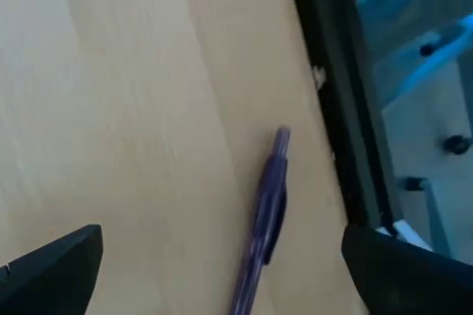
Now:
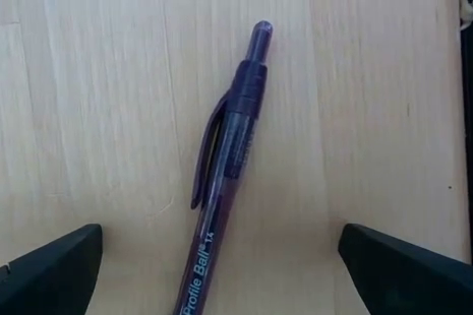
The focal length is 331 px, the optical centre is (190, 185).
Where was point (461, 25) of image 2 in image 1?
[316, 88]
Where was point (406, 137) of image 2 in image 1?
[295, 173]
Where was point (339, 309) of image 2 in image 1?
[274, 302]
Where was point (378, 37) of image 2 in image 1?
[263, 107]
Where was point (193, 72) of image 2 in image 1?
[136, 157]
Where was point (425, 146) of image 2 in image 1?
[308, 177]
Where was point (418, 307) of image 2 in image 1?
on the gripper
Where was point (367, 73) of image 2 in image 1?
[261, 134]
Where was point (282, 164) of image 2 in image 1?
[215, 210]
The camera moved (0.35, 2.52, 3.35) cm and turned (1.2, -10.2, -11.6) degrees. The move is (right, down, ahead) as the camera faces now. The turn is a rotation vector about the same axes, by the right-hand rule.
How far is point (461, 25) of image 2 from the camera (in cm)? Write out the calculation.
Match in image 1: (316, 88)
Lens distortion: small
With the camera's turn undone = (316, 88) rotated by (-1.2, 10.2, 11.6) degrees = (406, 123)
Disparity in y = 123 - 25 = 98 px
Pixels from centre = 123 - 185 = -62 px
Depth = (focal length * move down - pixels from centre * move ahead) / disparity = (331 * 2.52 - (-62) * 3.35) / 98 = (834.12 - (-207.7)) / 98 = 1041.82 / 98 = 10.6 cm
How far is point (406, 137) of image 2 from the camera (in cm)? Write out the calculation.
Match in image 1: (295, 173)
Lens distortion: small
With the camera's turn undone = (295, 173) rotated by (-1.2, 10.2, 11.6) degrees = (364, 209)
Disparity in y = 209 - 137 = 72 px
Pixels from centre = 209 - 185 = 24 px
Depth = (focal length * move down - pixels from centre * move ahead) / disparity = (331 * 2.52 - 24 * 3.35) / 72 = (834.12 - 80.4) / 72 = 753.72 / 72 = 10.5 cm
